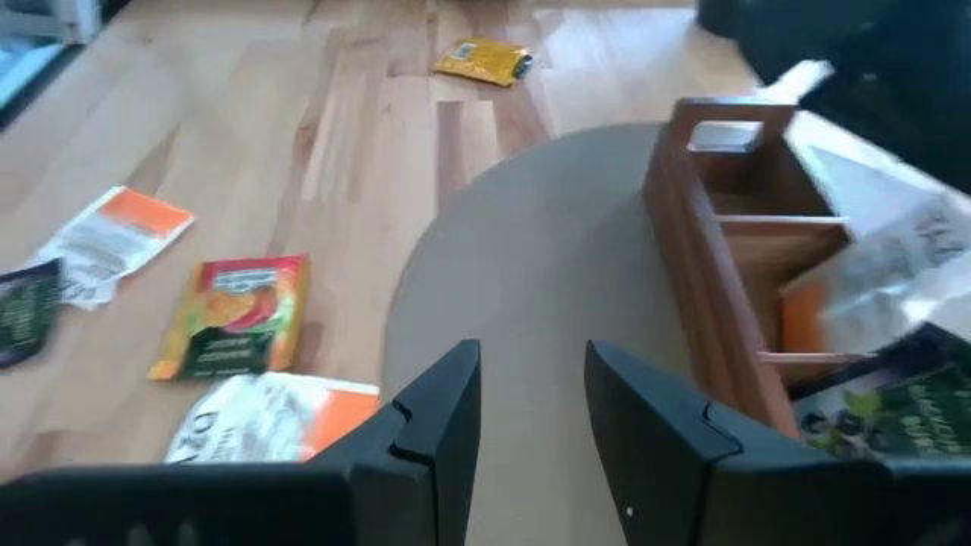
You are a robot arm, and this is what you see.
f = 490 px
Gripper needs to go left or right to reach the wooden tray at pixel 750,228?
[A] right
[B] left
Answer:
[A] right
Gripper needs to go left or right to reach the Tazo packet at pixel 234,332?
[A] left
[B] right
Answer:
[A] left
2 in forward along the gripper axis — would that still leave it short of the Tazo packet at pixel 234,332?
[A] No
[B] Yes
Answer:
[B] Yes
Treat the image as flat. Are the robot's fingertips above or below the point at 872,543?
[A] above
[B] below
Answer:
[A] above
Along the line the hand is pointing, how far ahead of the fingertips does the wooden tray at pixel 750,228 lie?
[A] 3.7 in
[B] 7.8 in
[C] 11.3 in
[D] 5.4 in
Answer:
[D] 5.4 in
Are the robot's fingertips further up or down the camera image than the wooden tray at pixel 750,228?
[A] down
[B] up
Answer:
[A] down
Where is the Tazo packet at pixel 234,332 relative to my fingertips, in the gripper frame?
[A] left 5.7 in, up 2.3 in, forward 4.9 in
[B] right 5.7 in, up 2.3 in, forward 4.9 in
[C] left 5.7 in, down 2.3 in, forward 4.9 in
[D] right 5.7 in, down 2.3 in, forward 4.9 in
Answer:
[C] left 5.7 in, down 2.3 in, forward 4.9 in
